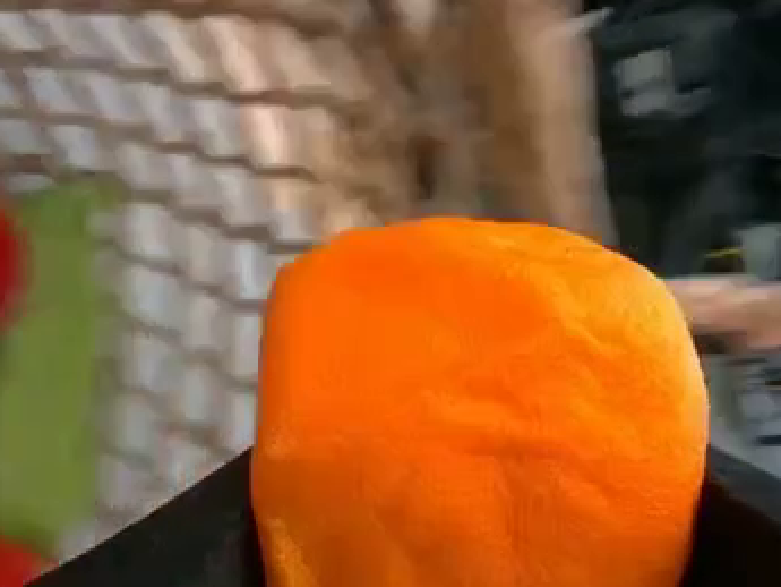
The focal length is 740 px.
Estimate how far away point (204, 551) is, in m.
0.07
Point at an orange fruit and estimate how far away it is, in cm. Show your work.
Location: (483, 438)
Opposite edges: (252, 475), (700, 475)
Apparent size = 700 − 252 = 448 px
Real size ≈ 5.1 cm
Distance from the camera = focal length × real size ÷ apparent size = 740 × 5.1 ÷ 448 = 8.4 cm
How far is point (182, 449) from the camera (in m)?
0.27
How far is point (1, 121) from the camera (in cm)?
25.0
